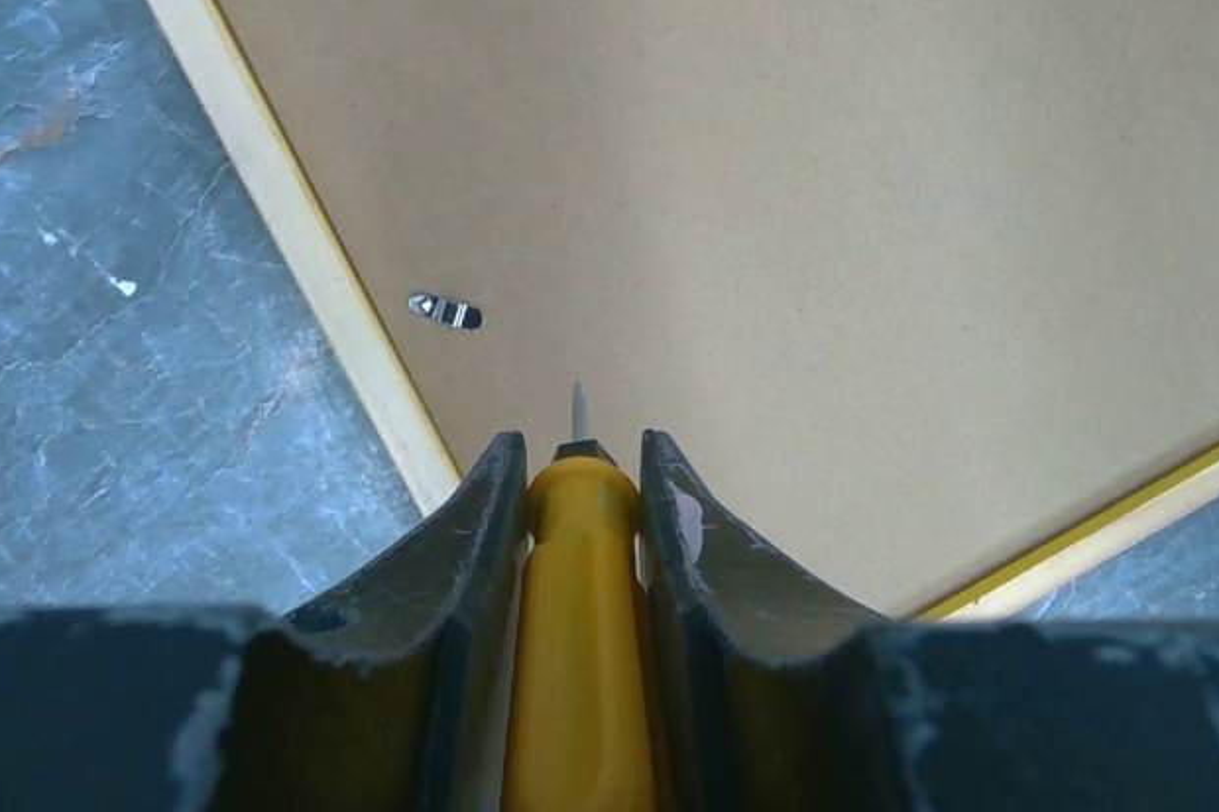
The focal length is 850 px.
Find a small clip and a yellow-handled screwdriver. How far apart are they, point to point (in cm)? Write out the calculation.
Small clip: pixel (457, 315), depth ~ 27.3 cm
Yellow-handled screwdriver: pixel (579, 722), depth ~ 8.9 cm
Gap in the image plane ~ 6.5 cm
Depth gap = 27.3 - 8.9 = 18.4 cm
Straight-line distance = sqrt(gap in the image plane**2 + depth gap**2) = sqrt(6.5**2 + 18.4**2) = 19.5 cm
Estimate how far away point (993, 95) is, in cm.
29.6
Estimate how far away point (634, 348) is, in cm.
28.5
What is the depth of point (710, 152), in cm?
27.8
